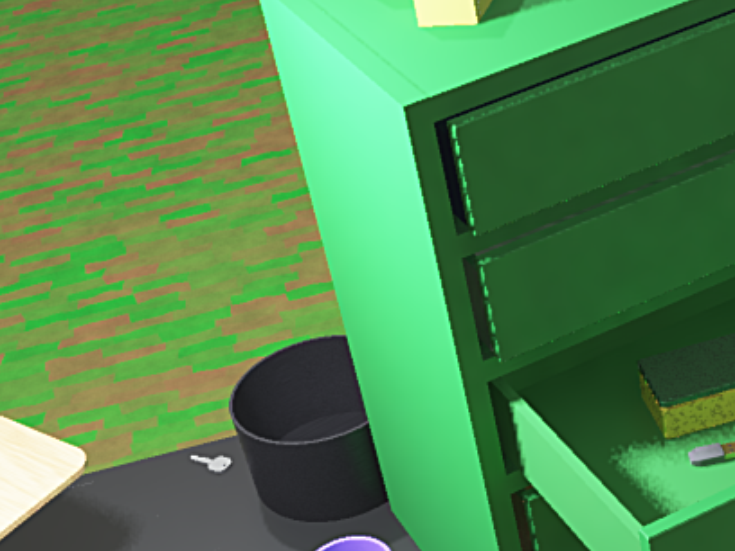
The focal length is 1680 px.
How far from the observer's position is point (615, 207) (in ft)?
3.699

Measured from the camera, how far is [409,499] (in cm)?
145.7

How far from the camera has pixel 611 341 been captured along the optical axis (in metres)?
1.299

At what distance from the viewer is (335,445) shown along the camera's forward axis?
4.945 feet

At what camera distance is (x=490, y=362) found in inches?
45.51

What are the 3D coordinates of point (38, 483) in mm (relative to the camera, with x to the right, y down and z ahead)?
(-285, 181, 1467)

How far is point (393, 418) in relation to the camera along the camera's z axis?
1.397 metres

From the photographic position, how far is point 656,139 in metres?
1.114

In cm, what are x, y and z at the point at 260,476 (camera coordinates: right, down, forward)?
(-10.0, 18.7, 156.3)

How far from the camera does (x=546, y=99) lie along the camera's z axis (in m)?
1.067

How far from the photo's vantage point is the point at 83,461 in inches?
58.30
